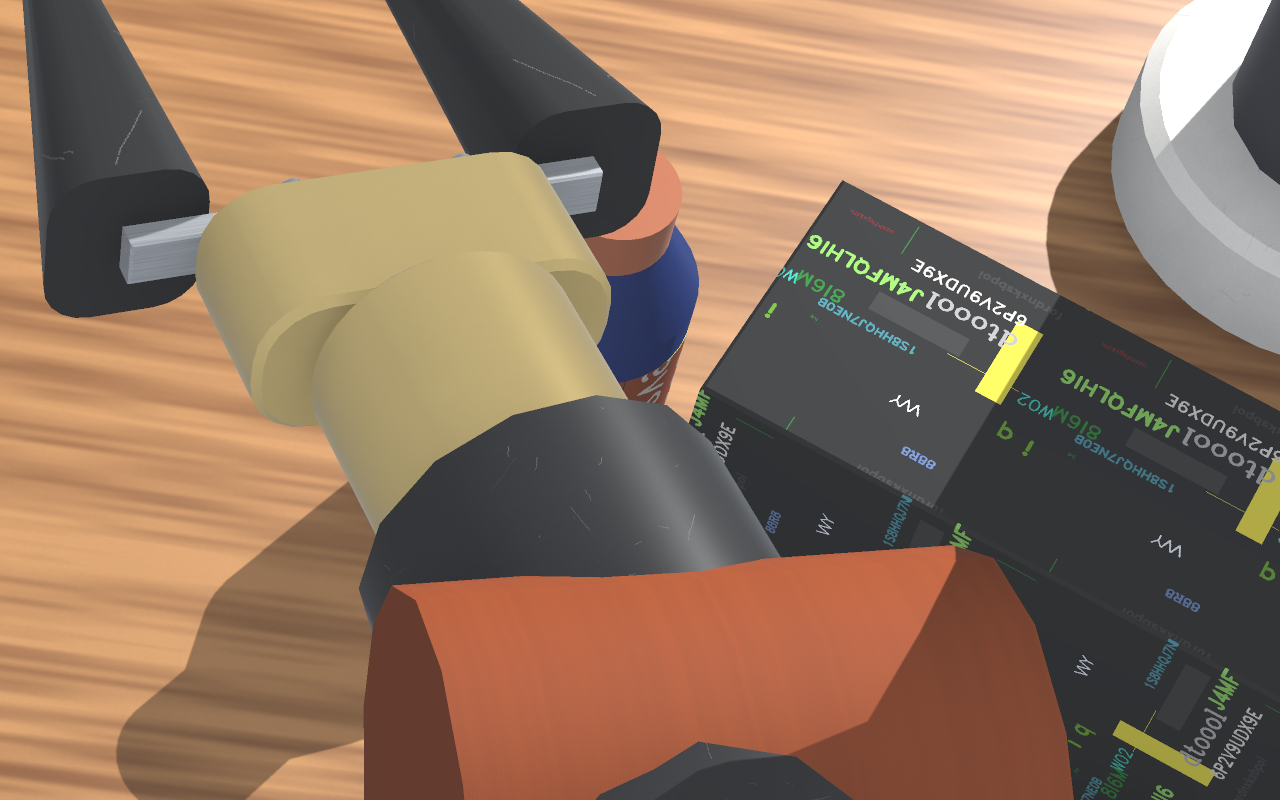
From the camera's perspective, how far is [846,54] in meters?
0.992

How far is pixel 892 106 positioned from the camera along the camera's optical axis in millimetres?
984

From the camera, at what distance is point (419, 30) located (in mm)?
753

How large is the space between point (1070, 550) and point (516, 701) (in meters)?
0.194

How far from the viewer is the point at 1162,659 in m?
0.723

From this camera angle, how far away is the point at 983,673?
1.905ft

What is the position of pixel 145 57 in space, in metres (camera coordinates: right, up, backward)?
(-0.126, 0.087, -0.949)

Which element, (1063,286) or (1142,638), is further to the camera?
(1063,286)

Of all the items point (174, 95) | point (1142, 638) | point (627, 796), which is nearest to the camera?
point (627, 796)

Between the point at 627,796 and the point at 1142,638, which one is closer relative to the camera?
the point at 627,796

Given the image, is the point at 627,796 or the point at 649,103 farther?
the point at 649,103

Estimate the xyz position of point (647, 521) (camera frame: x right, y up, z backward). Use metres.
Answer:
(0.001, -0.020, -0.609)

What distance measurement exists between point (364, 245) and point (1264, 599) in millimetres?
192

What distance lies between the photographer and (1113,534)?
2.398 feet

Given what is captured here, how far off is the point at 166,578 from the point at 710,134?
0.200 metres

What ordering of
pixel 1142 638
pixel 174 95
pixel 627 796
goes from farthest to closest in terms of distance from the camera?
pixel 174 95 > pixel 1142 638 > pixel 627 796

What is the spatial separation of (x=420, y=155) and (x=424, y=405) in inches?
12.20

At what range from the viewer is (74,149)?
0.686m

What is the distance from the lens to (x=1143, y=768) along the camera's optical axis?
75.1cm

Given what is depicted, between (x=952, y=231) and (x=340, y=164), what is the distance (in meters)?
0.159

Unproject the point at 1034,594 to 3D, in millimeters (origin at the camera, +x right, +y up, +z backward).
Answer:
(77, -38, -729)

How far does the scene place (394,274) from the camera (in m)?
0.672

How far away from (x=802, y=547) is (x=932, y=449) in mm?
37
